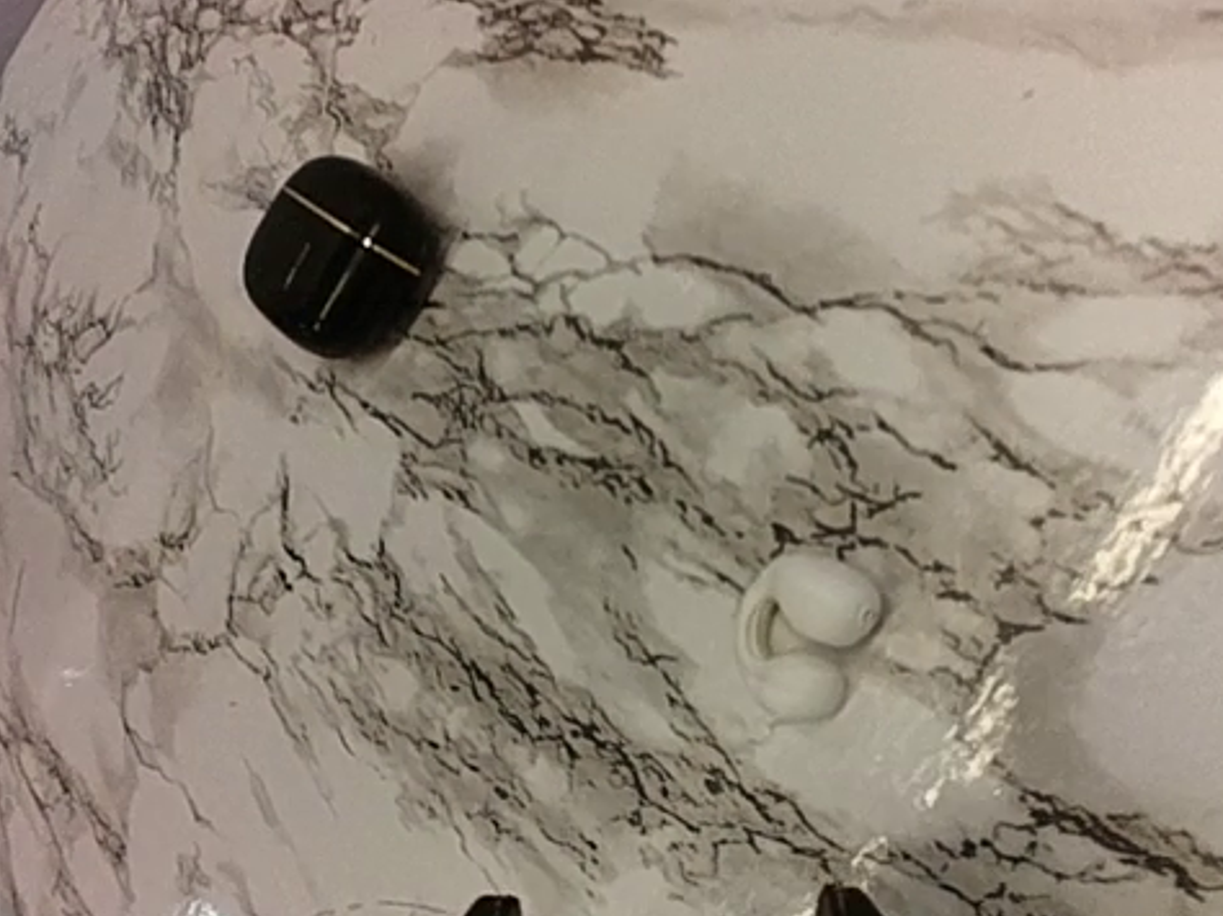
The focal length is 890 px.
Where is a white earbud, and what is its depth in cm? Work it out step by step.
Pixel: (806, 607)
Edges: (766, 708), (833, 560)
Apparent size = √((833 - 766)² + (708 - 560)²) = 162 px
Actual size ≈ 2.7 cm
Distance from the camera = focal length · actual size / apparent size = 890 · 2.7 / 162 = 14.8 cm
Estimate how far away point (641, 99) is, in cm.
18.4
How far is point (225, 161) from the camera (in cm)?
25.9
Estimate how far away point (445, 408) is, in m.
0.190
